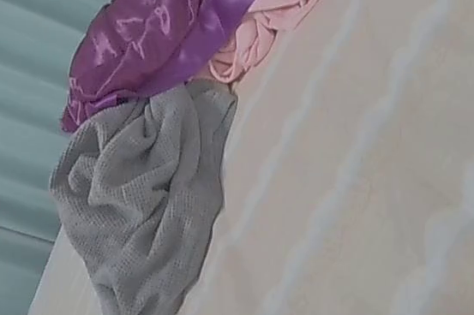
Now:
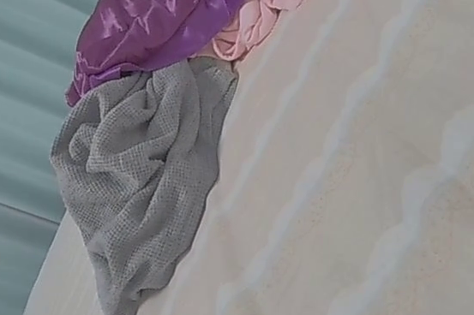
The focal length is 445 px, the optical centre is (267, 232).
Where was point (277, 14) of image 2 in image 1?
[274, 34]
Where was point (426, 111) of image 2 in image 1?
[444, 149]
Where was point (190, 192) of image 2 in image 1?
[196, 221]
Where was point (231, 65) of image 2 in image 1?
[228, 87]
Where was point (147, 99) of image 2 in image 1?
[145, 127]
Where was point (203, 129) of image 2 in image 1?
[204, 156]
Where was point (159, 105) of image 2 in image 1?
[158, 133]
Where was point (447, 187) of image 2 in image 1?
[470, 230]
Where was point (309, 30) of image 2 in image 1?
[311, 53]
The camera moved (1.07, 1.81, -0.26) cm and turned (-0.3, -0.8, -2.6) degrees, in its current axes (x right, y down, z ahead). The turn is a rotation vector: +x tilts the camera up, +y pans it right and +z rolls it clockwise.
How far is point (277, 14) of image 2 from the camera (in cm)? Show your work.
Same point in image 1: (274, 34)
Lens distortion: too large to triangulate
Depth ≈ 36.0 cm
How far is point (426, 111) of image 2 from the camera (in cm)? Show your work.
Same point in image 1: (444, 149)
Lens distortion: too large to triangulate
Depth ≈ 17.5 cm
